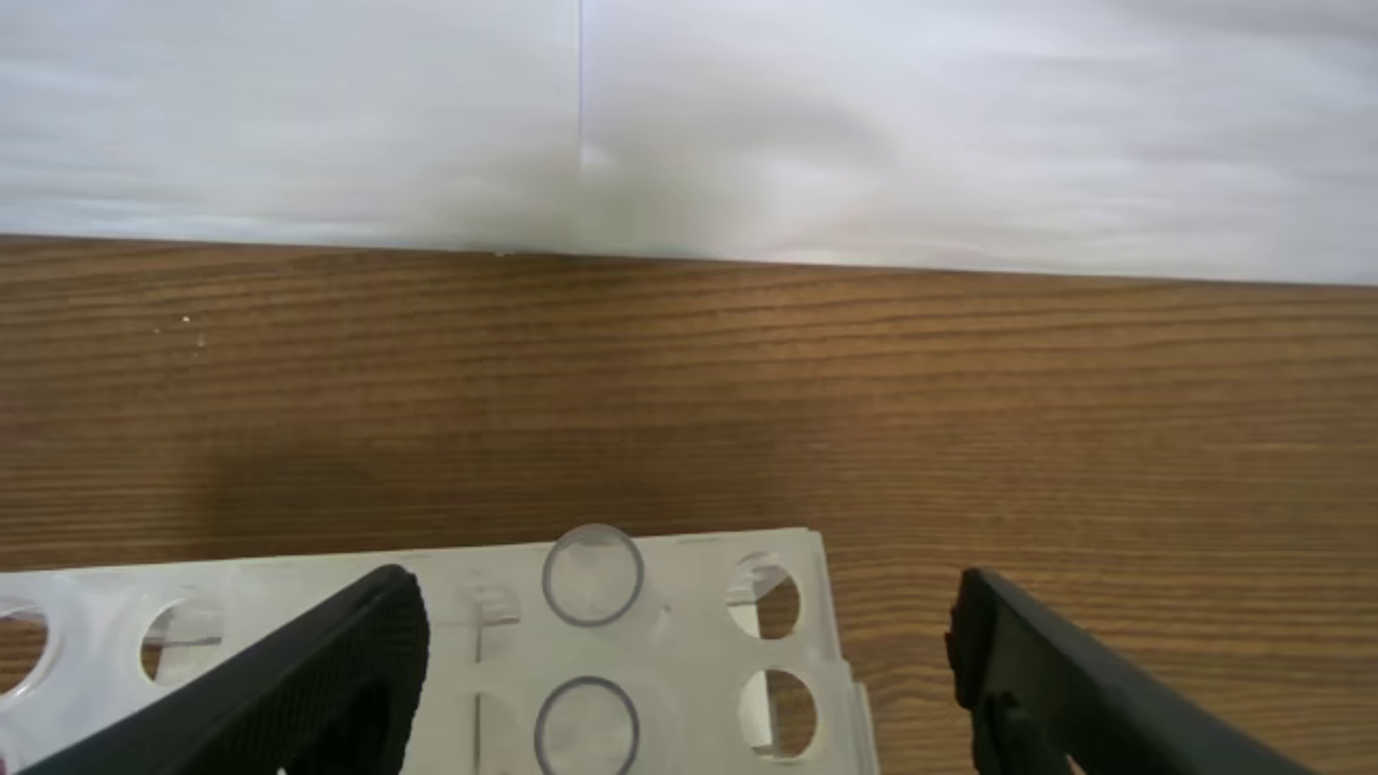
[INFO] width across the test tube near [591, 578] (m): 0.02
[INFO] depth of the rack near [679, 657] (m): 0.15
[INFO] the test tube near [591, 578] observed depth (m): 0.15
